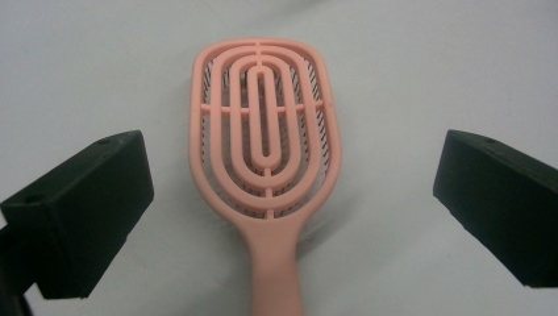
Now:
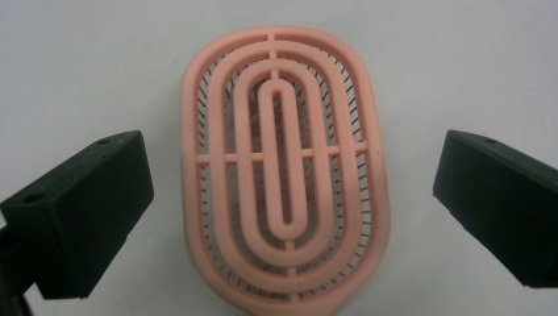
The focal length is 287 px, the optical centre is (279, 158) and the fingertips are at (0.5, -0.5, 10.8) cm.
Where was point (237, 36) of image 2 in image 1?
[232, 42]
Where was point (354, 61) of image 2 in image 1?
[315, 56]
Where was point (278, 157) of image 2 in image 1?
[260, 111]
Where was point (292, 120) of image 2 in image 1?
[271, 89]
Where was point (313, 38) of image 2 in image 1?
[288, 44]
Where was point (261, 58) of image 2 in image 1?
[249, 54]
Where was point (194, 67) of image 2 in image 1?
[200, 59]
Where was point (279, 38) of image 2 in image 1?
[263, 44]
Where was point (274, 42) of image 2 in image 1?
[259, 46]
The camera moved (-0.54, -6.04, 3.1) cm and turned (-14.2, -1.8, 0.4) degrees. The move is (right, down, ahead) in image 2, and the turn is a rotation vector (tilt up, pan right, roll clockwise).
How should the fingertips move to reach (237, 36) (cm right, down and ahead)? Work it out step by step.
Match in image 1: (232, 42)
Lens distortion: small
Without the rotation = (232, 42) rotated by (14.2, 1.8, -0.4) degrees = (234, -51)
Shift in y = -51 - 36 = -87 px
Pixels from centre = -51 - 158 = -209 px
Depth = (focal length · move down - pixels from centre · move ahead) / shift = (287 · (-6.04) - (-209) · 3.1) / (-87) = (-1733.48 - (-647.9)) / (-87) = -1085.58 / (-87) = 12.5 cm
Right of the camera = (x - centre x) · depth / focal length = (237 - 279) · 12.5 / 287 = -1.8 cm
Down from the camera = (y - centre y) · depth / focal length = (36 - 158) · 12.5 / 287 = -5.3 cm
From the fingertips = (right, down, depth) - fingertips = (-1.8, -5.3, 12.5) - (0.5, -0.5, 10.8) = (-2.3, -4.8, 1.7) cm
Between the fingers? no
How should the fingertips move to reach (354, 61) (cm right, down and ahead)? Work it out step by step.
Match in image 1: (315, 56)
Lens distortion: small
Without the rotation = (315, 56) rotated by (14.2, 1.8, -0.4) degrees = (329, -35)
Shift in y = -35 - 61 = -96 px
Pixels from centre = -35 - 158 = -193 px
Depth = (focal length · move down - pixels from centre · move ahead) / shift = (287 · (-6.04) - (-193) · 3.1) / (-96) = (-1733.48 - (-598.3)) / (-96) = -1135.18 / (-96) = 11.8 cm
Right of the camera = (x - centre x) · depth / focal length = (354 - 279) · 11.8 / 287 = 3.1 cm
Down from the camera = (y - centre y) · depth / focal length = (61 - 158) · 11.8 / 287 = -4.0 cm
From the fingertips = (right, down, depth) - fingertips = (3.1, -4.0, 11.8) - (0.5, -0.5, 10.8) = (2.6, -3.5, 1.0) cm
Between the fingers? no
